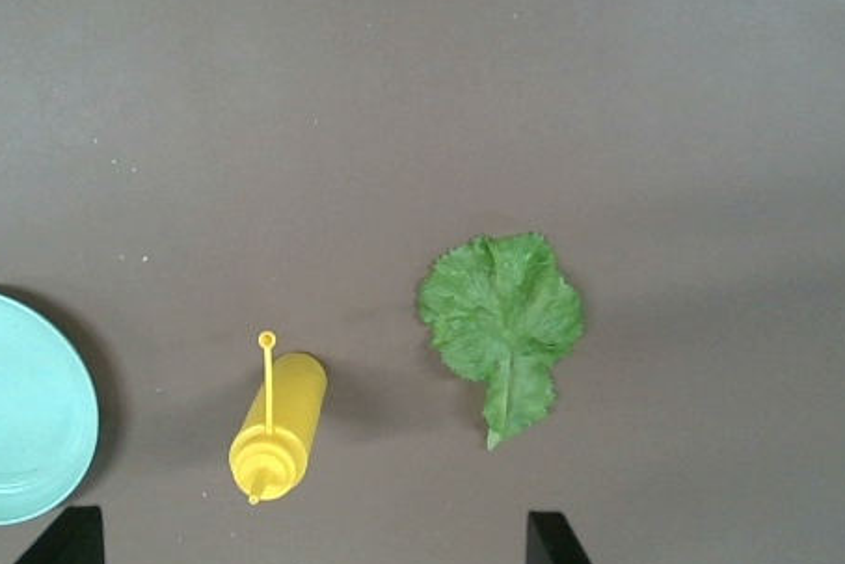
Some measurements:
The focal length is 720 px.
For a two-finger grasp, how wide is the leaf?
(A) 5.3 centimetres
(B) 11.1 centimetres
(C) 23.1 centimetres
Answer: (B) 11.1 centimetres
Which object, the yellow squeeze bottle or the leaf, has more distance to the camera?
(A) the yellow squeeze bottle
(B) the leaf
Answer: (B) the leaf
